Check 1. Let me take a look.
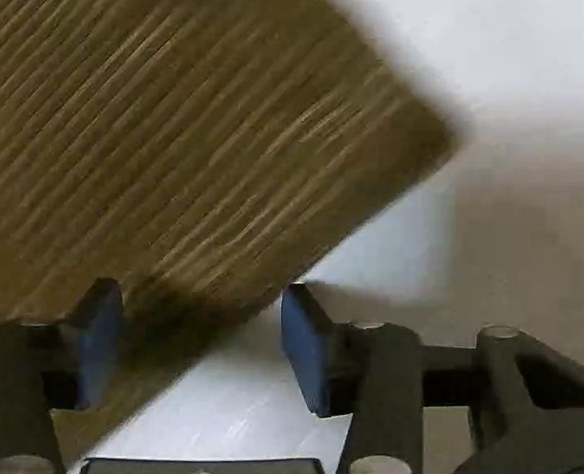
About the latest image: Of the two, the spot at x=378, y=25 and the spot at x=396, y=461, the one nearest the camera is the spot at x=396, y=461.
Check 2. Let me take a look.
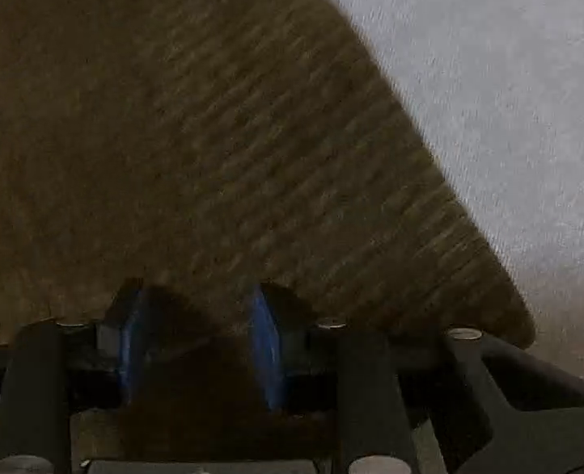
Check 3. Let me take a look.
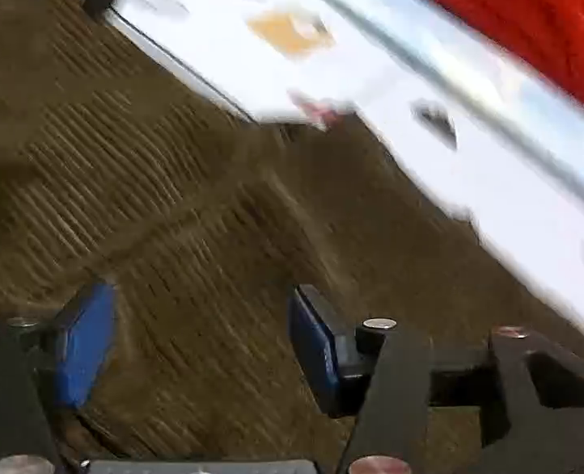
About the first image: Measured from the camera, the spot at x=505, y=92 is 13 centimetres away.
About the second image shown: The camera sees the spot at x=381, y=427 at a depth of 7 centimetres.
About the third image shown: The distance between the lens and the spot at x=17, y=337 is 9 centimetres.
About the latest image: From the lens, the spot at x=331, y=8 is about 67 centimetres away.
